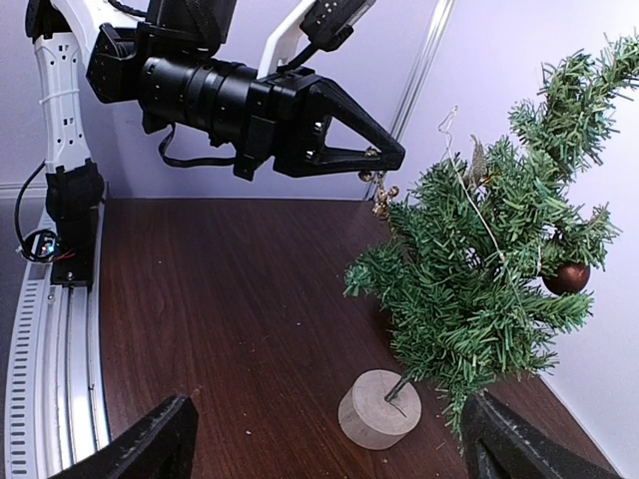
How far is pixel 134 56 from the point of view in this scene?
20.8cm

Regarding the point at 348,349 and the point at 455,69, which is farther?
the point at 455,69

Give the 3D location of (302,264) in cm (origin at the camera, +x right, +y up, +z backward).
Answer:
(-4.1, -5.1, -62.1)

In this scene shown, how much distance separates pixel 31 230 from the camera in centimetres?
44.2

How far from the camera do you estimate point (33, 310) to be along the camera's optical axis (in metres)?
0.336

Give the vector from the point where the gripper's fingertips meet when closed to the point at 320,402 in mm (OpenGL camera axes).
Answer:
(-6, -156, -306)

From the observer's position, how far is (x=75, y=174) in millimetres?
375

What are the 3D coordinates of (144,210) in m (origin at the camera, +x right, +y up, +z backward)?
(-0.354, 0.054, -0.601)

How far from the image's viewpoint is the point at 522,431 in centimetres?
6.4

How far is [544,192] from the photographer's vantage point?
173mm

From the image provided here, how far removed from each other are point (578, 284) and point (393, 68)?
2.448 feet

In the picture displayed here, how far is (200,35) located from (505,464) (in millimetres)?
272

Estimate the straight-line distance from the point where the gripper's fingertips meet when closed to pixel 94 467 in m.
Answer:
0.067

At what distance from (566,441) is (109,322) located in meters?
0.761

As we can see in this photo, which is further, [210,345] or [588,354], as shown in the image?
[588,354]

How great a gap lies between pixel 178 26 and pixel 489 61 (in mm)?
728

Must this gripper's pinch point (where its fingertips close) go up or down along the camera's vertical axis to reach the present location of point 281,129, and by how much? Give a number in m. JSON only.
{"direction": "up", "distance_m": 0.122}

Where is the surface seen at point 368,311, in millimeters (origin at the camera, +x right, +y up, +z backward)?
(77, -128, -572)

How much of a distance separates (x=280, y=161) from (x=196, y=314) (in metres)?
0.316

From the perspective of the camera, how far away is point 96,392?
0.298 m

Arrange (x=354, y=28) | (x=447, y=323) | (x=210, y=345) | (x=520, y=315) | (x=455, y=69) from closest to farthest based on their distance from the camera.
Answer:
(x=520, y=315) → (x=447, y=323) → (x=210, y=345) → (x=354, y=28) → (x=455, y=69)

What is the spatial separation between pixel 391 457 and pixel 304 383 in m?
0.150

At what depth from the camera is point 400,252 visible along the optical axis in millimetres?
281

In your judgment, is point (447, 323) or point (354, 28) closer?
point (447, 323)

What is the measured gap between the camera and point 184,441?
8.6 cm

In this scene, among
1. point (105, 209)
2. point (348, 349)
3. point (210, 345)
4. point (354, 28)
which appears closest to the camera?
point (210, 345)

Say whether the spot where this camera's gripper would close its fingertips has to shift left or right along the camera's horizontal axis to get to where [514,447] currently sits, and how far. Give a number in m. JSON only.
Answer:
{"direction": "right", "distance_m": 0.046}
